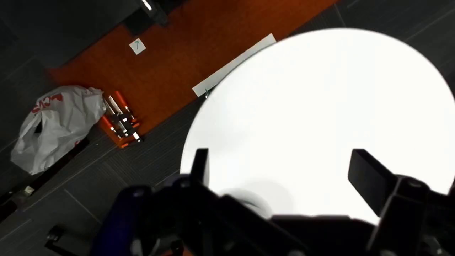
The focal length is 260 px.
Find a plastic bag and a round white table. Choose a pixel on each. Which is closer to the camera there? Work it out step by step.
Plastic bag: pixel (60, 124), depth: about 93.5 cm
Round white table: pixel (320, 89), depth: about 49.6 cm
Comparison: 49.6 < 93.5
Answer: round white table
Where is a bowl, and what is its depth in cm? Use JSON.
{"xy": [254, 197], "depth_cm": 55.4}
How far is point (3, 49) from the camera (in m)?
1.064
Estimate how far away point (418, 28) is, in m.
1.209
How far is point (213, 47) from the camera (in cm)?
116.2
